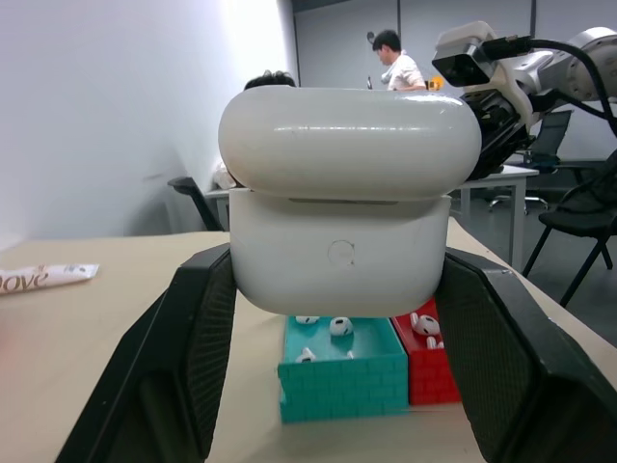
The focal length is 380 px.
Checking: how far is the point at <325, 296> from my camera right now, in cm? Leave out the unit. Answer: 8.7
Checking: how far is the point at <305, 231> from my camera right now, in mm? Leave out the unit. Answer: 85
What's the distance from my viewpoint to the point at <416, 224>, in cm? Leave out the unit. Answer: 8.4
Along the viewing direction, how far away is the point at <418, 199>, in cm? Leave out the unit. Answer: 8.0
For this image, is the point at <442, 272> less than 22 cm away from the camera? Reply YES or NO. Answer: YES
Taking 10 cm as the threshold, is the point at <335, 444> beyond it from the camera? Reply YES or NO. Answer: YES
